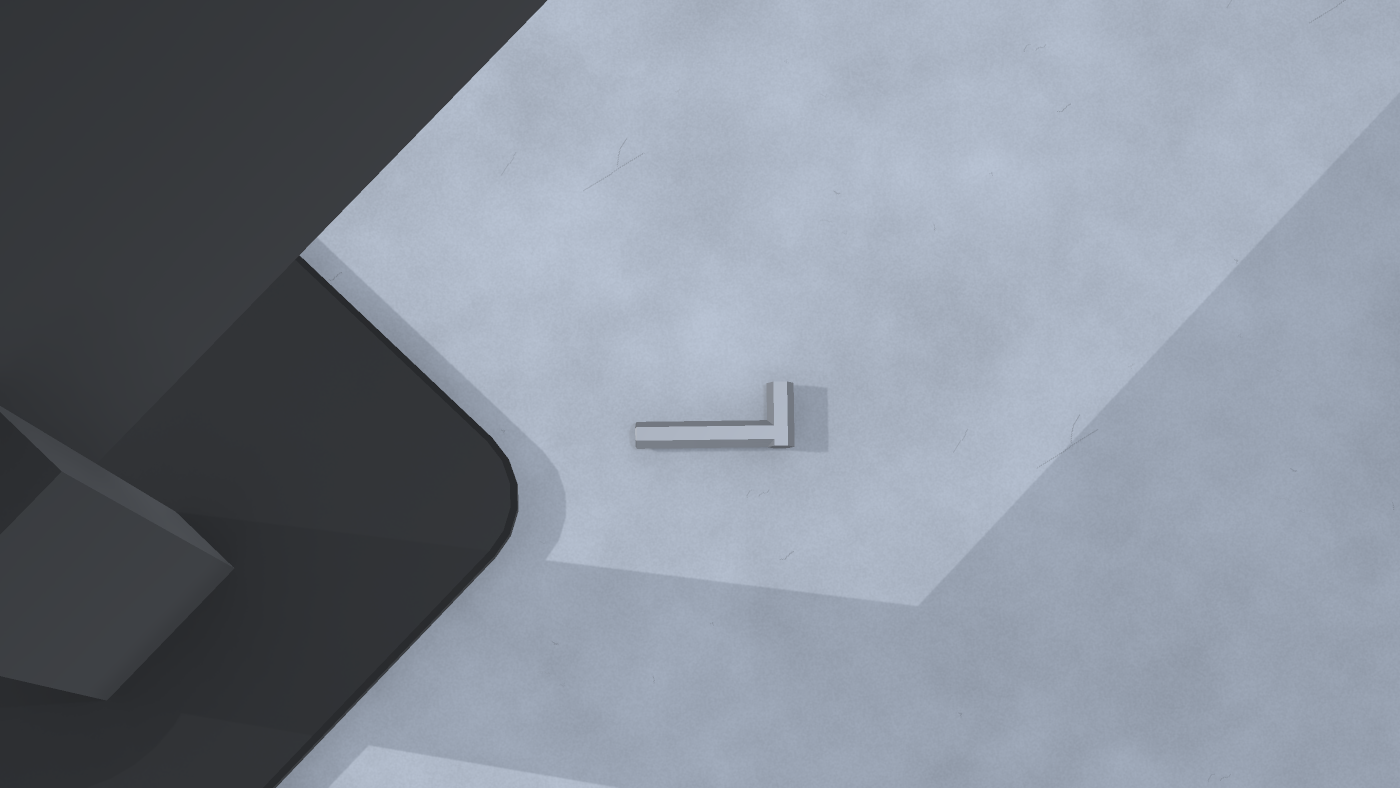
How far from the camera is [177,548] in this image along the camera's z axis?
0.929m

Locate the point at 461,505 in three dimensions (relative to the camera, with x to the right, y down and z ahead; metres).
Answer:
(-0.072, 0.034, 1.026)

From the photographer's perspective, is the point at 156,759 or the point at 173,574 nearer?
the point at 173,574

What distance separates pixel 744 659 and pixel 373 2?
0.315 m

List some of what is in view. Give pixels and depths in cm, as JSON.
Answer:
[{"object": "hex key", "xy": [727, 431], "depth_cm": 103.1}]

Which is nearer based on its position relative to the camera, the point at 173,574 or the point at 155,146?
the point at 155,146

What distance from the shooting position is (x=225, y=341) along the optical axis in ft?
3.389

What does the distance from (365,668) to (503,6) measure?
9.22 inches

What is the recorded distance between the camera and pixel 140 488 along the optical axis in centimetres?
102.7

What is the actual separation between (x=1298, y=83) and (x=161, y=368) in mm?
379

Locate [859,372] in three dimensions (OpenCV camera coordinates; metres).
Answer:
(0.049, -0.007, 1.040)

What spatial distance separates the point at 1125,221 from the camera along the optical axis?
1.046 meters

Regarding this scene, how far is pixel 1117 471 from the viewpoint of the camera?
1036 mm

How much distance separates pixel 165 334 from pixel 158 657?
0.191 metres

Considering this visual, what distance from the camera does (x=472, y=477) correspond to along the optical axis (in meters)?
1.027

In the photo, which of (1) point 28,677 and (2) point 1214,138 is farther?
(2) point 1214,138

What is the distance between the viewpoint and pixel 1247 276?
3.424ft

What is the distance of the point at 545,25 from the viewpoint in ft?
3.463
